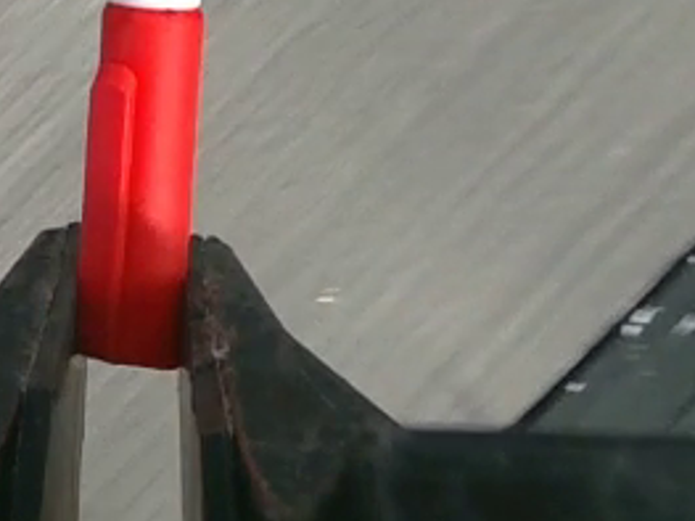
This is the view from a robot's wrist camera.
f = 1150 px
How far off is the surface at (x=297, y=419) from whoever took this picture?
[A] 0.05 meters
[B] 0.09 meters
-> B
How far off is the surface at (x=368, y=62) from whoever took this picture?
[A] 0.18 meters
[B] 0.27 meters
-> B
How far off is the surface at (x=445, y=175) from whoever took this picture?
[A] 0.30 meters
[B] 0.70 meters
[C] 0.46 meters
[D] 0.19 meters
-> A
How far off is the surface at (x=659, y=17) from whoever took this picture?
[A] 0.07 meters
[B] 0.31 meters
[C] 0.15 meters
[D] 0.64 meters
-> B
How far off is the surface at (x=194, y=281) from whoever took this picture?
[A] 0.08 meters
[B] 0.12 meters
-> B
